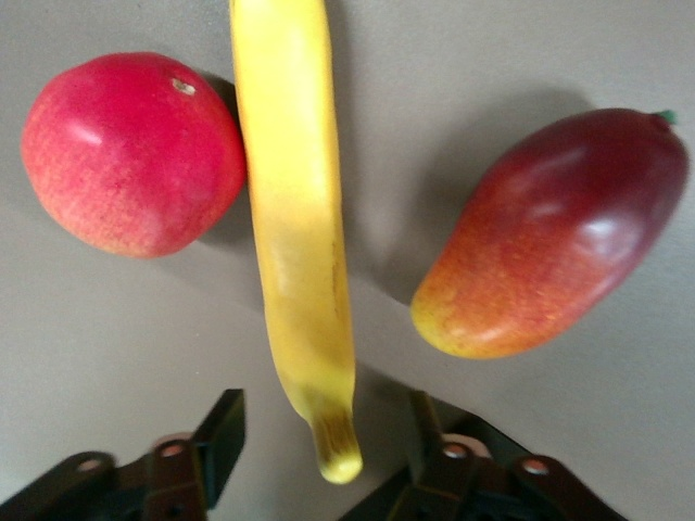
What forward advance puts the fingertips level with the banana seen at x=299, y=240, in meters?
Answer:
approximately 0.017 meters
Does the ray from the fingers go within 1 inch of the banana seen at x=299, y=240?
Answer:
nope
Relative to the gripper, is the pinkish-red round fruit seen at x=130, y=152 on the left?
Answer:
yep
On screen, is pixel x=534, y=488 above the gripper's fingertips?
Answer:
nope
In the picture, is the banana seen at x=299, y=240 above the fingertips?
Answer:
yep
